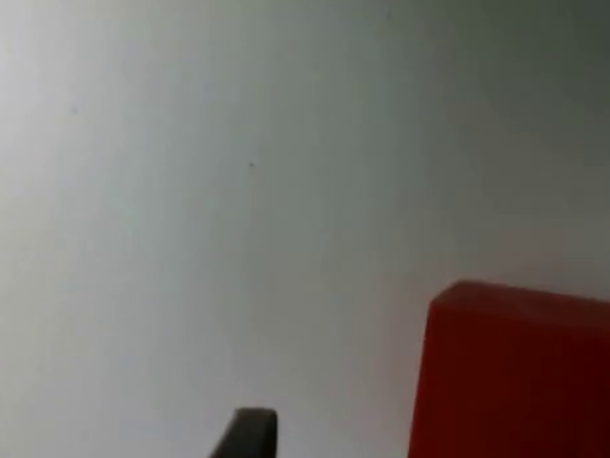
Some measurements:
Along the camera's viewing axis, the cube at (553, 421) is 152 mm out.
Between the cube at (553, 421) and pixel (178, 391), the distance is 107 mm.
The distance from the camera to pixel (48, 337) comes out to 234 mm.
The distance between the lens and pixel (279, 87) is 214 mm.
The range from the camera to pixel (126, 420) is 226 mm.
Pixel (366, 56) has a depth from the camera of 207 mm.
The depth at pixel (333, 353) is 209 mm.
